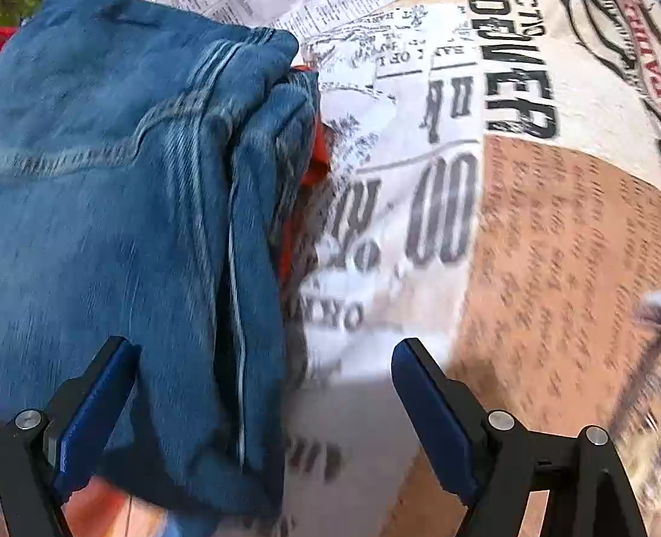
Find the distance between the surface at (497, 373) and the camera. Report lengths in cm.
I'd say 13.2 cm.
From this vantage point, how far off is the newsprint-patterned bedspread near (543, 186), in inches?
It's 6.1 in away.
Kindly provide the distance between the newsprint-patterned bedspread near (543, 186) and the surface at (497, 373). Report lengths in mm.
~89 mm
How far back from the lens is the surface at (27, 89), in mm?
144 mm from the camera.
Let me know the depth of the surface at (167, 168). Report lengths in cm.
Approximately 12.4 cm.
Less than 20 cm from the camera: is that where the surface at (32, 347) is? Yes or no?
yes
